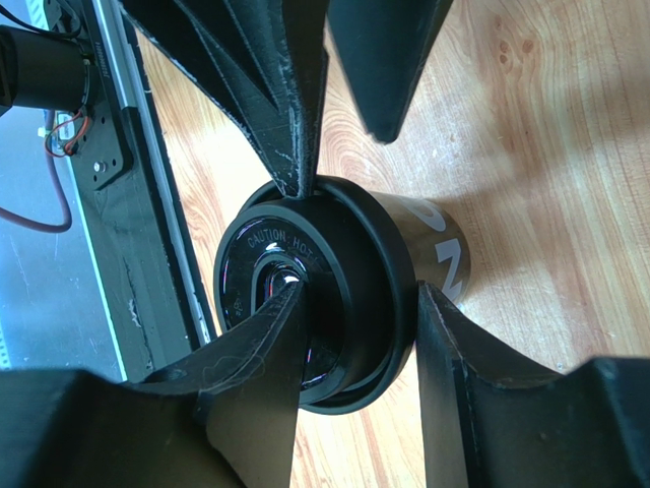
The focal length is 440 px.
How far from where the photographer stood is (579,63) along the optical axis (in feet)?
0.571

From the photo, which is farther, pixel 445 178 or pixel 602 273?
pixel 445 178

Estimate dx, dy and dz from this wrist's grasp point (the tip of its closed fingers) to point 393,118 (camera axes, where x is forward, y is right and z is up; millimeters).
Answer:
(10, 14, 63)

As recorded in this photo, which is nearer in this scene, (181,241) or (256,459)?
(256,459)

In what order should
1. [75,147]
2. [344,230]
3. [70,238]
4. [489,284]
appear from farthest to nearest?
[70,238] > [75,147] > [489,284] > [344,230]

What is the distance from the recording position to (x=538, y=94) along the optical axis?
186 mm

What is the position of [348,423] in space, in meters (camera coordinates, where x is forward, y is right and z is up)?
(0.282, 0.016, -0.116)

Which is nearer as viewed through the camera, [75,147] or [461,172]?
[461,172]

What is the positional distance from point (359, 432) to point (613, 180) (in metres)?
0.206

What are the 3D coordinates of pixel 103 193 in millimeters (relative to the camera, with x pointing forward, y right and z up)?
(437, -213, 49)

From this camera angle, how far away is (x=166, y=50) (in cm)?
12.6

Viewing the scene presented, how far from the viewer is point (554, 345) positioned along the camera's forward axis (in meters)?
0.195

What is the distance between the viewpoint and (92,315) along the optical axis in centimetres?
48.4

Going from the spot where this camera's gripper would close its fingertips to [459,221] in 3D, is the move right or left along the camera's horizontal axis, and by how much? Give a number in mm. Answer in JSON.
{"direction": "right", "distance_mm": 57}

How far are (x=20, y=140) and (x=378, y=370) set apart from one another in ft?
1.911

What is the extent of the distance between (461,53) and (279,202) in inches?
5.02

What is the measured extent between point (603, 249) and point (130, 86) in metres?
0.388

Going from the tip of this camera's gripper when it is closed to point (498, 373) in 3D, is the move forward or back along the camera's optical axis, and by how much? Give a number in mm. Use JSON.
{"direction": "back", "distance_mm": 78}

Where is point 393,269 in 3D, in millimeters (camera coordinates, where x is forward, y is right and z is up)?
(132, 21, -8)

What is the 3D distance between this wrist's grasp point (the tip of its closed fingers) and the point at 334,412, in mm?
45

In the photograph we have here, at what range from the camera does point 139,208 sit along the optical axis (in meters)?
0.405

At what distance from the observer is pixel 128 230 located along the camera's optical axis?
16.50 inches

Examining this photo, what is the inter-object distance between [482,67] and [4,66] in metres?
0.366

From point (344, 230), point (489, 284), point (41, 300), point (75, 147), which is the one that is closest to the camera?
point (344, 230)

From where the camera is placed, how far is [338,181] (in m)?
0.143

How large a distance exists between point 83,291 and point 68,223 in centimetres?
10.1

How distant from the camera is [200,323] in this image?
380 mm
